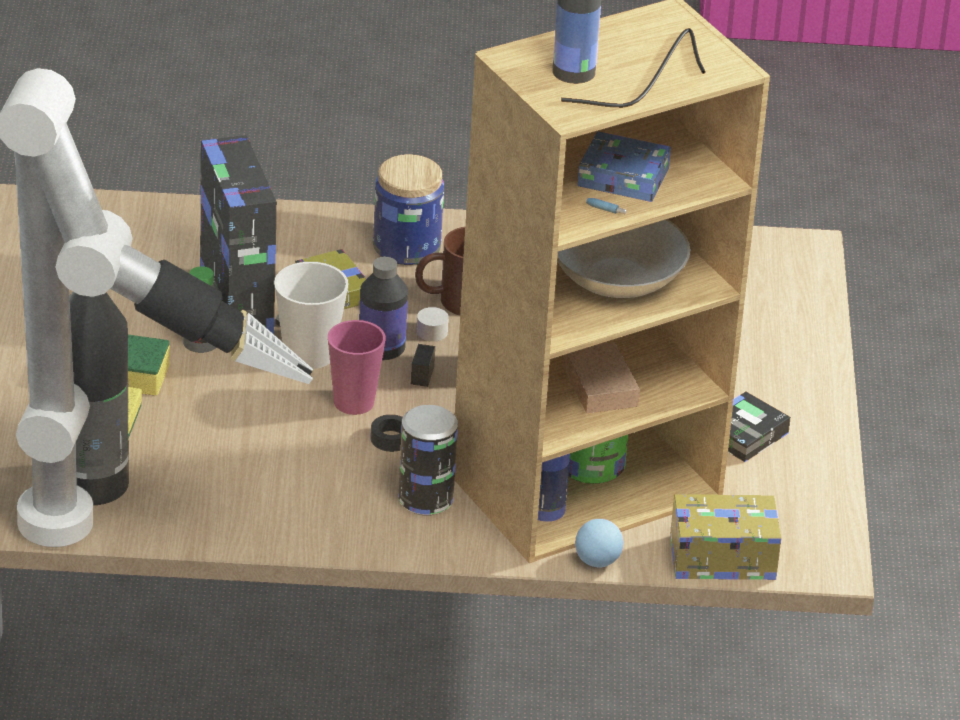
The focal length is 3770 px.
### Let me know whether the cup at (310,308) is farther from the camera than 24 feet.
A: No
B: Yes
A

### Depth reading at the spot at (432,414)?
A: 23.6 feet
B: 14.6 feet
B

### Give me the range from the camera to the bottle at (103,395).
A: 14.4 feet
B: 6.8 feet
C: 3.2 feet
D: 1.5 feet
A

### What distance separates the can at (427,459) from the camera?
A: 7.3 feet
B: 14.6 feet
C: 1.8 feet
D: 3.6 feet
B

